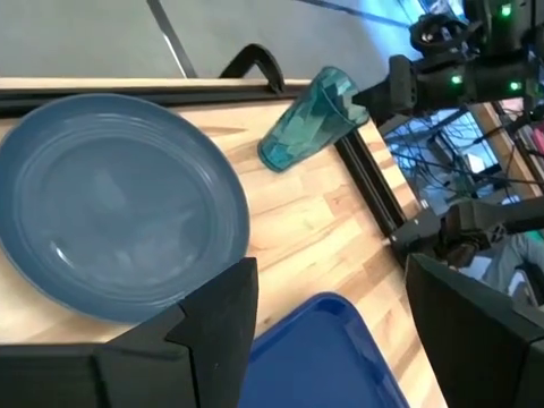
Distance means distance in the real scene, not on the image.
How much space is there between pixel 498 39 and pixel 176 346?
43.0cm

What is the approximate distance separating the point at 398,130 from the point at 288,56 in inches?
38.60

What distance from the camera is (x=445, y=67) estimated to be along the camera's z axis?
1.341ft

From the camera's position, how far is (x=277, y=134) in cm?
53.8

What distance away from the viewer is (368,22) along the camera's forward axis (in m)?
3.66

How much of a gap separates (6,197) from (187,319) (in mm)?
335

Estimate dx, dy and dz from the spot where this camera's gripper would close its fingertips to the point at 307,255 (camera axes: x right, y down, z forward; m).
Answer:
(0.036, 0.056, 0.428)

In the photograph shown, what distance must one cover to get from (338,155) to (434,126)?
7.761 ft

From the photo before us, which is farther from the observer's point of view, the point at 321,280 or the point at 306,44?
the point at 306,44

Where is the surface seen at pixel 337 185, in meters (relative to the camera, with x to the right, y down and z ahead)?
(0.118, -0.033, 0.655)

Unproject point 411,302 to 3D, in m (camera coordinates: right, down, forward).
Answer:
(0.039, 0.027, 0.099)

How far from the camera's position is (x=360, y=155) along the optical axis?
720mm

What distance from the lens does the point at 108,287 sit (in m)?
0.36

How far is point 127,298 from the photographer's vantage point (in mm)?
360

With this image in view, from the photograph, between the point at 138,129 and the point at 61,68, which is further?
the point at 61,68

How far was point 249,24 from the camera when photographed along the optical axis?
7.664ft

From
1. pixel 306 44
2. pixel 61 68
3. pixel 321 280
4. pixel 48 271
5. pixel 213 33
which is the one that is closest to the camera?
pixel 48 271

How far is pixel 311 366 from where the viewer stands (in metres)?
0.46

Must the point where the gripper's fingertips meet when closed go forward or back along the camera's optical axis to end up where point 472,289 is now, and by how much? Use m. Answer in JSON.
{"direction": "back", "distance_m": 0.031}

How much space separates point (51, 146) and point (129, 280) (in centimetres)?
15.2

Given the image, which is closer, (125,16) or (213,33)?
(125,16)

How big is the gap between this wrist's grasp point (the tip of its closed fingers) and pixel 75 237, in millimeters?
323

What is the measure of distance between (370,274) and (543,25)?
1.341 ft

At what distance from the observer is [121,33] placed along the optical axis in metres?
1.67

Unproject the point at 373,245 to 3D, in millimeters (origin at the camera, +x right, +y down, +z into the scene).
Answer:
(182, 74, 644)

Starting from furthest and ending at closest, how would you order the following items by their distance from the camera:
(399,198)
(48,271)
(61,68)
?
(61,68), (399,198), (48,271)

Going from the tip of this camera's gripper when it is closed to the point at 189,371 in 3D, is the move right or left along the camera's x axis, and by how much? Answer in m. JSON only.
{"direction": "left", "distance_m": 0.031}
